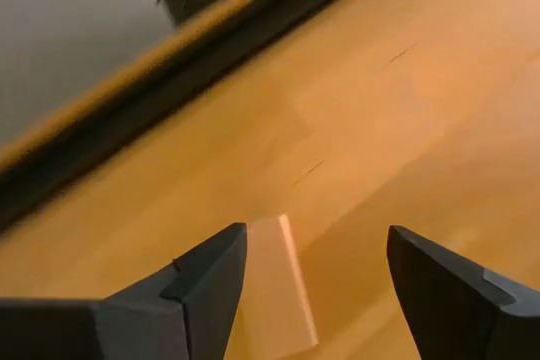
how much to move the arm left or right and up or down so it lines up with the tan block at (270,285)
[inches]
left: 0.8 inches / down: 2.1 inches
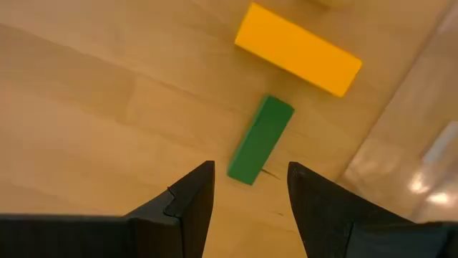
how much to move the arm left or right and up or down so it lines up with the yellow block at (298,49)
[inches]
right: 1.7 inches / up: 2.1 inches
